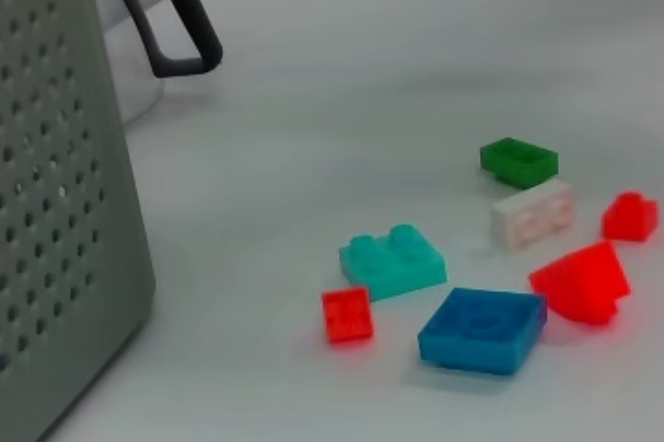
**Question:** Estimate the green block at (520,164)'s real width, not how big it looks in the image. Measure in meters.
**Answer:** 0.019 meters.

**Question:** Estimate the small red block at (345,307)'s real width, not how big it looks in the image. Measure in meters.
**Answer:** 0.016 meters.

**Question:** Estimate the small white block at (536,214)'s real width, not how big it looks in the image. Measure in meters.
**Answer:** 0.018 meters.

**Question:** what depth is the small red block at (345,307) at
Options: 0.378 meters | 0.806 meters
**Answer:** 0.378 meters

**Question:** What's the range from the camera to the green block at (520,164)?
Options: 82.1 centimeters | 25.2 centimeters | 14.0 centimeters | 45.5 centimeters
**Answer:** 45.5 centimeters

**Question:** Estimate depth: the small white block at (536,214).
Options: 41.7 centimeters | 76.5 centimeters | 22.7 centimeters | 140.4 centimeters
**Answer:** 41.7 centimeters

